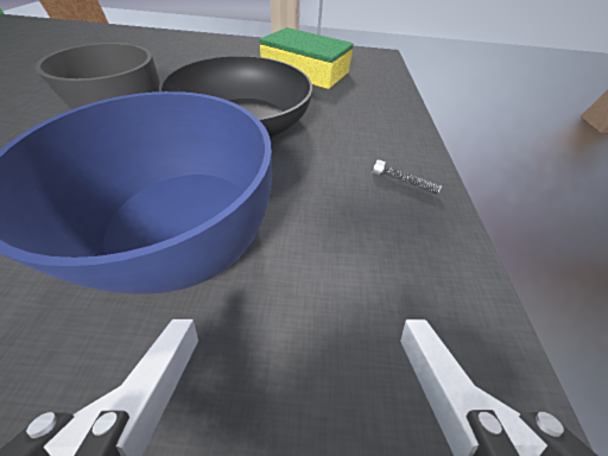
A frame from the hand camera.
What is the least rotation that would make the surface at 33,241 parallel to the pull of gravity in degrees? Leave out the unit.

7

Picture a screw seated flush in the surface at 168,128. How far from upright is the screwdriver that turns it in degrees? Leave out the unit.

81

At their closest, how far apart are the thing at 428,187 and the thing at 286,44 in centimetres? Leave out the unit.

15.9

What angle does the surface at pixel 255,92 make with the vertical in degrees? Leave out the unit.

58

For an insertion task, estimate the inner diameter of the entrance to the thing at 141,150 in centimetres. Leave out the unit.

11.7

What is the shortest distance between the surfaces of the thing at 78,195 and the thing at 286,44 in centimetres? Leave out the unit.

19.2

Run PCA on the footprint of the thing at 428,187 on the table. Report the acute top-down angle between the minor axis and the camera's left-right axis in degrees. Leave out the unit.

65

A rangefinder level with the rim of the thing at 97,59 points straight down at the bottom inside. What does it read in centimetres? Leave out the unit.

4.1

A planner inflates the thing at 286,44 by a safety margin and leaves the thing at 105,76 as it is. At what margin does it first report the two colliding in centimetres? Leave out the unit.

13.6

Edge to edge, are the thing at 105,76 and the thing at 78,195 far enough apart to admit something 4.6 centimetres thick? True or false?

True

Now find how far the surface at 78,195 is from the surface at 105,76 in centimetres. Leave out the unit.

12.4

